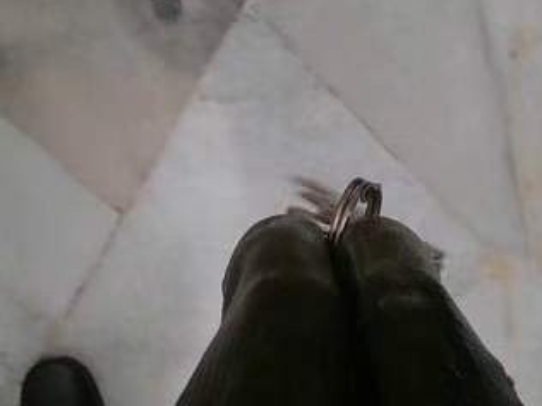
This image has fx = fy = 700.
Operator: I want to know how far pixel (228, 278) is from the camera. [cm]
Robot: 8.7 cm.
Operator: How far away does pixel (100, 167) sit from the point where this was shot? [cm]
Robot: 65.1 cm.
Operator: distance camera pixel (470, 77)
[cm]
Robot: 72.1 cm.
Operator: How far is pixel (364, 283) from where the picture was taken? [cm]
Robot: 7.4 cm.
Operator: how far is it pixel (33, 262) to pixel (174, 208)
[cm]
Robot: 13.7 cm.
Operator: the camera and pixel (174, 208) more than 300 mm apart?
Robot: Yes.
